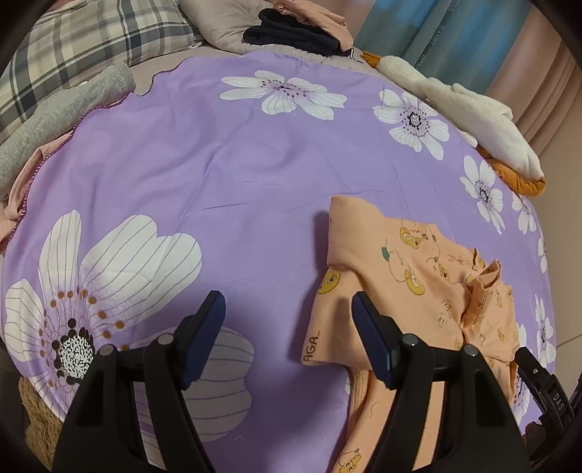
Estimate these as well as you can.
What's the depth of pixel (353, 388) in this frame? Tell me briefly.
From where the picture was taken, pixel (353, 388) is about 12.5 cm away.
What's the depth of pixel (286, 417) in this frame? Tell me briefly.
From where the picture was taken, pixel (286, 417) is about 10.5 cm away.
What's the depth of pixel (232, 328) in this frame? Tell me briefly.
From where the picture was taken, pixel (232, 328) is about 13.0 cm away.
